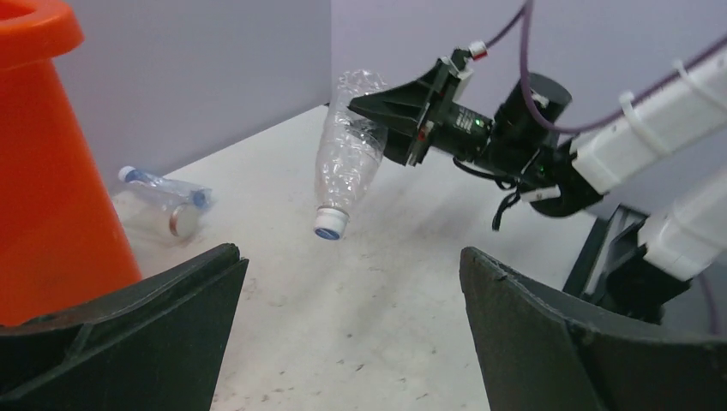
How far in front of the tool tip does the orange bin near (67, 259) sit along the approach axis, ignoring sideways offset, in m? It's 0.061 metres.
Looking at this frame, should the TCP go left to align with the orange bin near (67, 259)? Yes
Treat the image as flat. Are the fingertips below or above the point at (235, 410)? The fingertips appear above the point at (235, 410) in the image.
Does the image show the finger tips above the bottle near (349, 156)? No.
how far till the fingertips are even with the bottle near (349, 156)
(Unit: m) 0.196 metres more.
